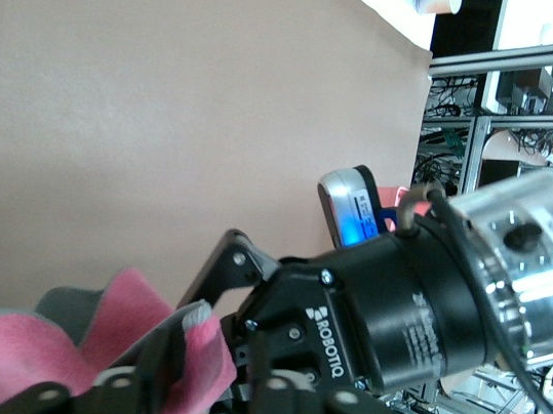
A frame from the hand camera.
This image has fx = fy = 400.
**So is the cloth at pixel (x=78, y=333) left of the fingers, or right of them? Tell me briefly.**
I'd say left.

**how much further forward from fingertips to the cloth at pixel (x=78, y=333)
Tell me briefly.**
20 mm along the approach axis.

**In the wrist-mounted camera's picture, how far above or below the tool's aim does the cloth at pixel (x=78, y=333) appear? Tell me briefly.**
I'd say 7 mm up.

